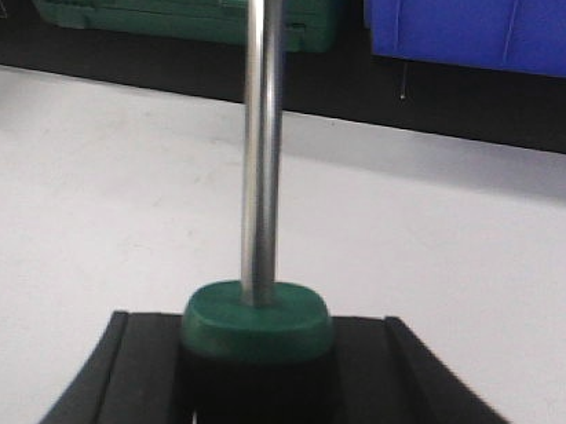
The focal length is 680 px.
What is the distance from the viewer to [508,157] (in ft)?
2.106

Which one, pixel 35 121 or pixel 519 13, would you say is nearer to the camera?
pixel 519 13

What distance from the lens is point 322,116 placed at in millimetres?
696

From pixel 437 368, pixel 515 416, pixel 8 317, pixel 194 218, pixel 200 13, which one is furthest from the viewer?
pixel 200 13

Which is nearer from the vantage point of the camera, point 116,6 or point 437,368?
point 437,368

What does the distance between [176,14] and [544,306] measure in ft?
1.474

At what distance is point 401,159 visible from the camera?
0.650 m

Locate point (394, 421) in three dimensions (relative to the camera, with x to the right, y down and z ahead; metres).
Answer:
(0.014, 0.027, 0.090)

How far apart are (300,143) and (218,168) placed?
0.086 meters

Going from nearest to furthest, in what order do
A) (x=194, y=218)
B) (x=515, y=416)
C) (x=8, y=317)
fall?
(x=515, y=416) → (x=8, y=317) → (x=194, y=218)

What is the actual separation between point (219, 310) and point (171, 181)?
555mm

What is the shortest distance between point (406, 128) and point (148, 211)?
264 millimetres

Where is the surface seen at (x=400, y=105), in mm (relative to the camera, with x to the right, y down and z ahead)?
(115, -105, 670)

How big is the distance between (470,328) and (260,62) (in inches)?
18.33

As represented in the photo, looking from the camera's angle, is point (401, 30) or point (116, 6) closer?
point (401, 30)

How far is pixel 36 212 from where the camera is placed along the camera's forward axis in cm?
63.7

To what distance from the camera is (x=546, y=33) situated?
608mm

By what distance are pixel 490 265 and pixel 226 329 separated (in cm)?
50.0

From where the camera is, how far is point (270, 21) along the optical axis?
0.103 meters

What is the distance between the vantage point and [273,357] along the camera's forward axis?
0.101 meters

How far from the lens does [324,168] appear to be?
0.648 m

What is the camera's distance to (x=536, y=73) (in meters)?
0.643

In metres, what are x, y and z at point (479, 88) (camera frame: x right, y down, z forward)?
(0.189, -0.119, 0.661)
